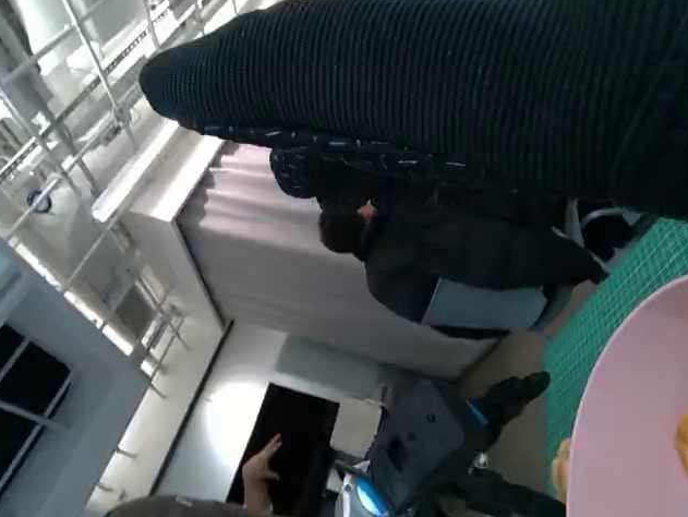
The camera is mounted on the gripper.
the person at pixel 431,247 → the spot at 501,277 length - 17.9 cm
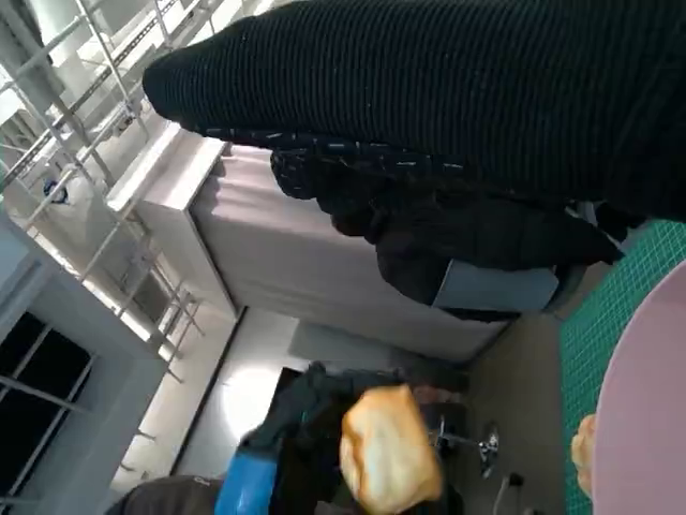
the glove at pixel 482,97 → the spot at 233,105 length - 3.8 cm
